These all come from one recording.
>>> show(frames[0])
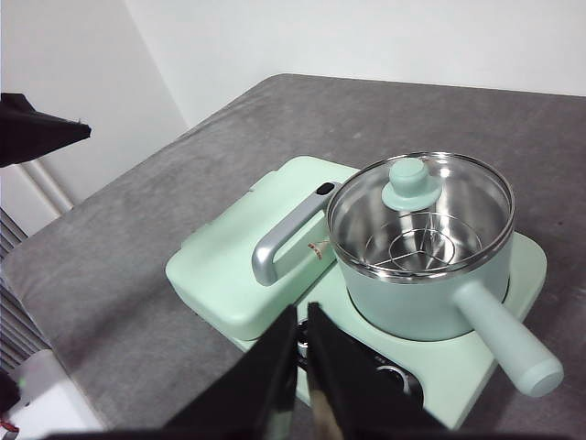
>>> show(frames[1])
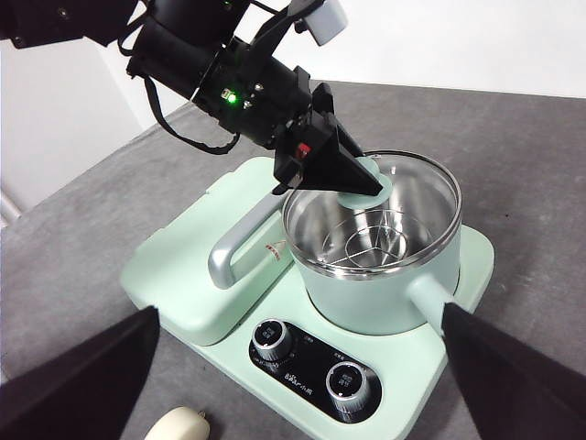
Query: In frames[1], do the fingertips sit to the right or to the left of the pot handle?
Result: Left
